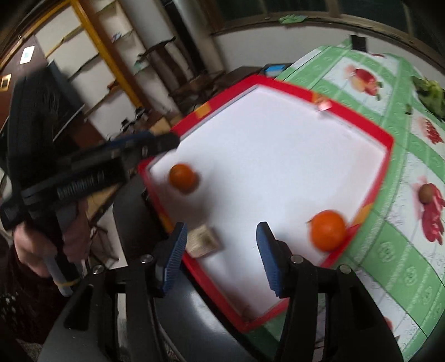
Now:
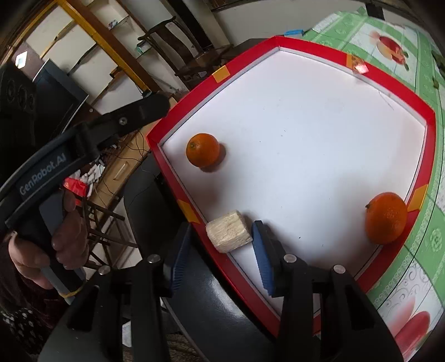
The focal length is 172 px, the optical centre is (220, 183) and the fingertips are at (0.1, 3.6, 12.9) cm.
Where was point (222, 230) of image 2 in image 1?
[194, 239]
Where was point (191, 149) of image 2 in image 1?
[173, 175]
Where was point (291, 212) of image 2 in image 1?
[249, 227]
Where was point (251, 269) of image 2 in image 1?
[216, 273]
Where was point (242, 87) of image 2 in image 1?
[220, 123]
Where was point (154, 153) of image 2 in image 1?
[141, 175]
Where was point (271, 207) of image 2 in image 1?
[233, 223]
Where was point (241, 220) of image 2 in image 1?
[209, 231]
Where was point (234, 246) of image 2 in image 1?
[202, 253]
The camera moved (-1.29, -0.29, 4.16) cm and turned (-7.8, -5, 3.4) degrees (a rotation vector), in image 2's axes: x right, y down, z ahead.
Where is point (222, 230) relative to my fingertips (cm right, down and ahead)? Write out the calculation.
Same point in image 1: (194, 239)
Lens distortion: too large to triangulate
Depth ≈ 11.1 cm
Right of the camera = (x - centre x) · depth / focal length = (222 - 220) · 11.1 / 172 = 0.1 cm
Down from the camera = (y - centre y) · depth / focal length = (230 - 183) · 11.1 / 172 = 3.0 cm
Offset = (right, down, depth) - fingertips = (0.1, 3.0, 11.1) - (0.1, 3.6, 12.9) = (0.0, -0.6, -1.8) cm
Is that point where the fingertips would close? maybe
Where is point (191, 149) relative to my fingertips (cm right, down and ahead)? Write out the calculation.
Same point in image 1: (173, 175)
Lens distortion: small
Corrected for the turn = (173, 175) rotated by (7.8, 5, -3.4) degrees = (187, 154)
Disparity in y = 154 - 149 = 5 px, too small to triangulate
Depth ≈ 14.8 cm
Right of the camera = (x - centre x) · depth / focal length = (191 - 220) · 14.8 / 172 = -2.5 cm
Down from the camera = (y - centre y) · depth / focal length = (149 - 183) · 14.8 / 172 = -2.9 cm
Offset = (right, down, depth) - fingertips = (-2.5, -2.9, 14.8) - (0.1, 3.6, 12.9) = (-2.6, -6.5, 1.9) cm
Is that point where the fingertips would close? no
